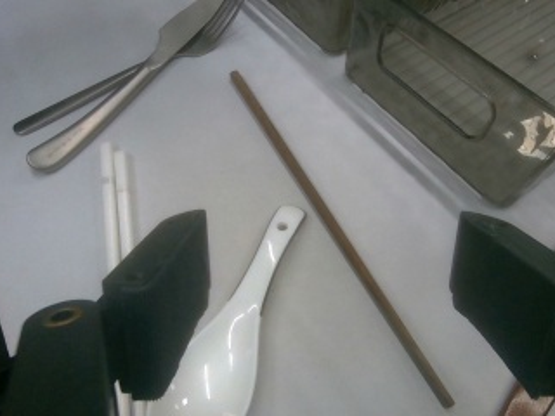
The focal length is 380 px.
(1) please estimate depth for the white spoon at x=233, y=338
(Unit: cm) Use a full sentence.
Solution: The range from the camera to the white spoon at x=233, y=338 is 18.0 centimeters.
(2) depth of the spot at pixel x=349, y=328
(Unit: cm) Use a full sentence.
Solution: In camera coordinates, the spot at pixel x=349, y=328 has a depth of 19.1 centimeters.
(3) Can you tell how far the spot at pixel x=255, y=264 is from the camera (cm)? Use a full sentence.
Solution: The spot at pixel x=255, y=264 appears at a camera distance of 19.7 centimeters.
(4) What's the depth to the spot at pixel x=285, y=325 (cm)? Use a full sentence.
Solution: The spot at pixel x=285, y=325 lies at roughly 19.4 centimeters from the camera.
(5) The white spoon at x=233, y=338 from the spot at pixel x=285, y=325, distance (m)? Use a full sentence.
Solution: The Euclidean distance from the white spoon at x=233, y=338 to the spot at pixel x=285, y=325 measures 0.029 meters.
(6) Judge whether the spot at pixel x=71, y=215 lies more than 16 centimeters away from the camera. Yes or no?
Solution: yes
